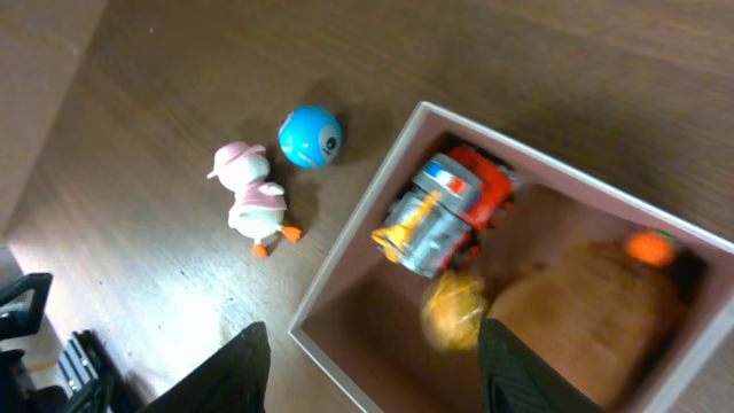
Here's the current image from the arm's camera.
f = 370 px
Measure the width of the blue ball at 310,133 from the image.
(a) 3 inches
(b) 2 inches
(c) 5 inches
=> b
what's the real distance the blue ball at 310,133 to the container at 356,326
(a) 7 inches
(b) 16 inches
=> a
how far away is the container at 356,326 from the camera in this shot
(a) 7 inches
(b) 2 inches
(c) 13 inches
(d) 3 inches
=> c
